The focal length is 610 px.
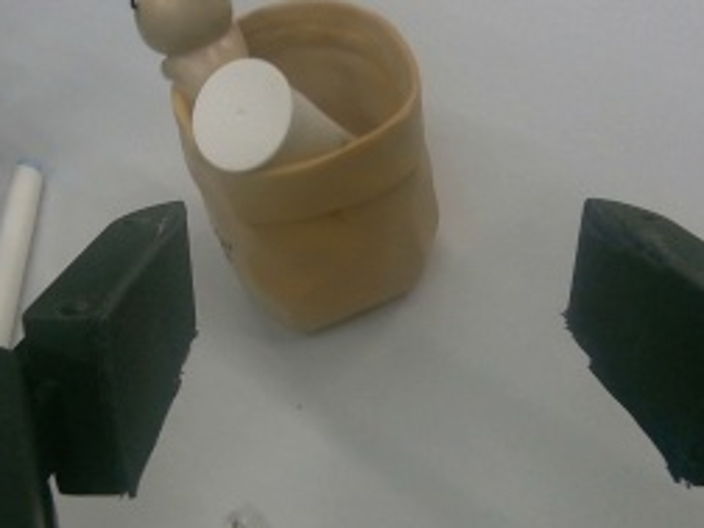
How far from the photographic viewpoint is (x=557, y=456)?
0.17m

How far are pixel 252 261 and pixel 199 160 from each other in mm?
35

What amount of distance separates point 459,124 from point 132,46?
19.2cm

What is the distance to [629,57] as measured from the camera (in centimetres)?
26.7

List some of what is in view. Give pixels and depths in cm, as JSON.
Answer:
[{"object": "cup", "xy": [322, 216], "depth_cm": 15.6}, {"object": "white cylinder", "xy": [241, 113], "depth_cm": 14.1}]

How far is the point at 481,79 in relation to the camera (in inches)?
10.71

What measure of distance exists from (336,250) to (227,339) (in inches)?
2.41

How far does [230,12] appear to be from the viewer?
0.17 m

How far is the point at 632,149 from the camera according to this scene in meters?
0.23

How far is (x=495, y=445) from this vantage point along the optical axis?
0.17 meters

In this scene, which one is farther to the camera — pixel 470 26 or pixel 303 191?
pixel 470 26

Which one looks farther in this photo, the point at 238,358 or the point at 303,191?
the point at 238,358

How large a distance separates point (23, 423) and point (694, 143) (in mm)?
245

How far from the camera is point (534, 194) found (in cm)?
22.8

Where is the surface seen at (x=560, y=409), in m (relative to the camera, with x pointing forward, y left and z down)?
(0.178, -0.060, 0.042)

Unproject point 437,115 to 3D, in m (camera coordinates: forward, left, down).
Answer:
(0.261, -0.037, -0.064)

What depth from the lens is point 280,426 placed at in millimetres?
185

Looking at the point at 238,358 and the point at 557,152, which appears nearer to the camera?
the point at 238,358
